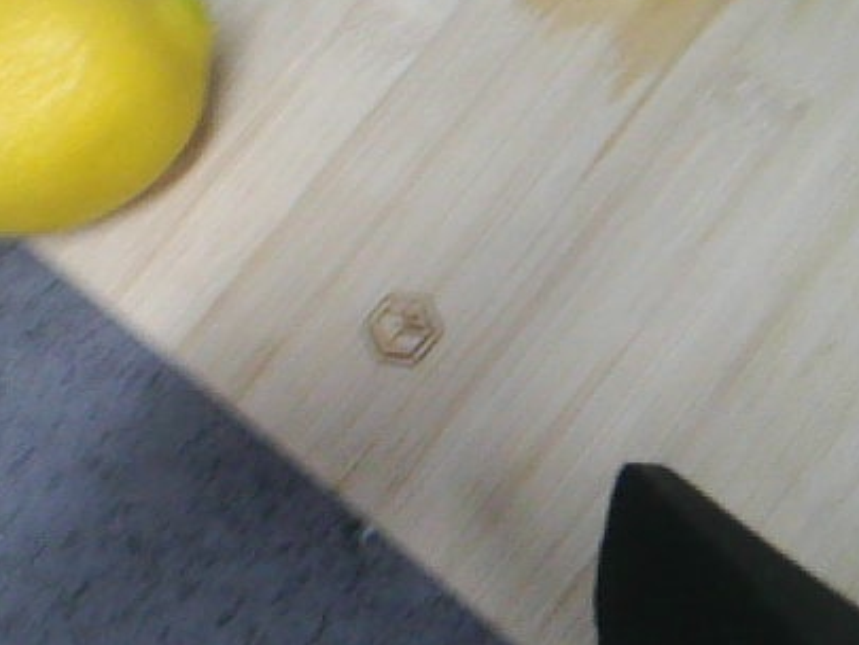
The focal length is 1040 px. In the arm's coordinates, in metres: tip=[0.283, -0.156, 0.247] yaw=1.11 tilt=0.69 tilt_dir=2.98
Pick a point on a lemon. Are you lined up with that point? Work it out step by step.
Lemon: at (26, 75)
Going straight down, the gripper lands at: (400, 547)
Gap right in the picture ≈ -0.067 m
Gap up in the picture ≈ 0.088 m
Picture right, in the arm's axes = (cos(yaw), sin(yaw)) = (cos(1.11), sin(1.11)) = (0.445, 0.896)
Picture up, in the arm's axes = (-sin(yaw), cos(yaw)) = (-0.896, 0.445)
Move = gap right · picture right + gap up · picture up = -0.067 · (0.445, 0.896) + 0.088 · (-0.896, 0.445) = (-0.109, -0.021) m
New position = tip + move = (0.283, -0.156) + (-0.109, -0.021) = (0.174, -0.177) m
Distance to move = √((-0.109)² + (-0.021)²) = 0.111 m
Lined up (within 0.02 m)? 0.111 ≥ 0.02, so no
